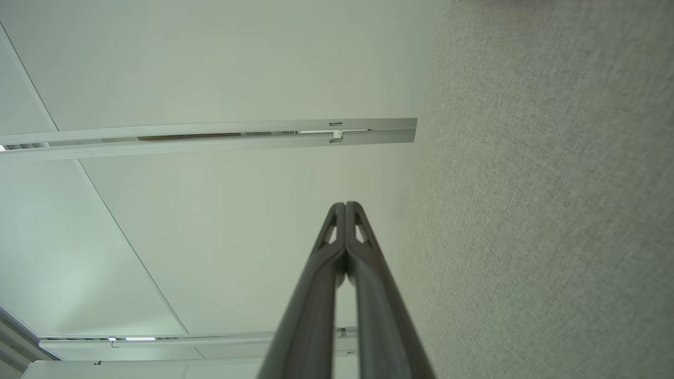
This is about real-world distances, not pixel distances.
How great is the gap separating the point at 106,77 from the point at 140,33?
16.2 cm

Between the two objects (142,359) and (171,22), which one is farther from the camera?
(142,359)

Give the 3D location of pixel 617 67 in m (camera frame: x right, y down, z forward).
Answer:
(0.129, -0.056, 0.114)

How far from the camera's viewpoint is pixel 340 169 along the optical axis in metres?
0.808

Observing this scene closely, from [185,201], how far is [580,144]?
38.07 inches

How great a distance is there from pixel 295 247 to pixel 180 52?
70.0cm

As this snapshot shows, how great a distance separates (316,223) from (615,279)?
0.824m

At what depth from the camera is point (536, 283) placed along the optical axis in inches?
6.54

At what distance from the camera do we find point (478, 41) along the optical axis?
0.221 meters

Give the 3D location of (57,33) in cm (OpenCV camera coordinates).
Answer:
(-67.9, -37.3, 58.0)

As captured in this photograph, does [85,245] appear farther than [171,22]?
Yes

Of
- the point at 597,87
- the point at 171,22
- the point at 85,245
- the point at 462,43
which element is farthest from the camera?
the point at 85,245

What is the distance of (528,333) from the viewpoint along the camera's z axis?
17.4cm

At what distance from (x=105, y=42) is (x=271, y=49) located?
40.2cm

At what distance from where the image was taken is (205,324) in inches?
50.45

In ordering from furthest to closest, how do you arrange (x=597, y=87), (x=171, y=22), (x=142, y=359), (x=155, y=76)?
(x=142, y=359)
(x=155, y=76)
(x=171, y=22)
(x=597, y=87)

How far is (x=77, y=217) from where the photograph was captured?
2.961 feet

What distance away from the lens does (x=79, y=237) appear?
95.8 cm

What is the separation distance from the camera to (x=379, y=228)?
0.934m

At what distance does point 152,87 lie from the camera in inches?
25.91

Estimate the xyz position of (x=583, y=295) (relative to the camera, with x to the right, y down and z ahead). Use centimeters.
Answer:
(13.2, 5.8, 13.5)

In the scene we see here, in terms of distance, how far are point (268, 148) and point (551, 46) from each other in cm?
69.0

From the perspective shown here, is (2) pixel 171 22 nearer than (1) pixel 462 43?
No
